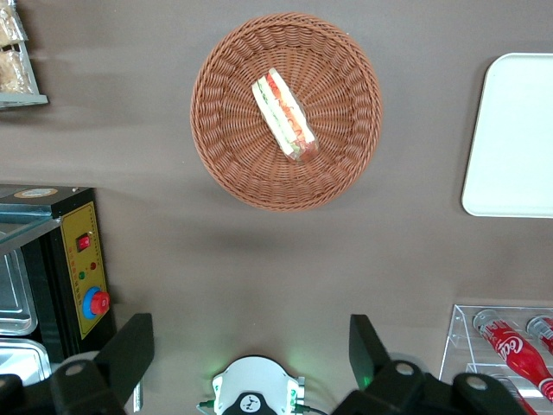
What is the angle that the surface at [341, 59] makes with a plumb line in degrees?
28 deg
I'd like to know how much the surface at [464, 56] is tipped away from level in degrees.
0 deg
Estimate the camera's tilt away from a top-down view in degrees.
17 deg
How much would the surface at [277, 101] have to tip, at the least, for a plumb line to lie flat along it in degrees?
49 deg
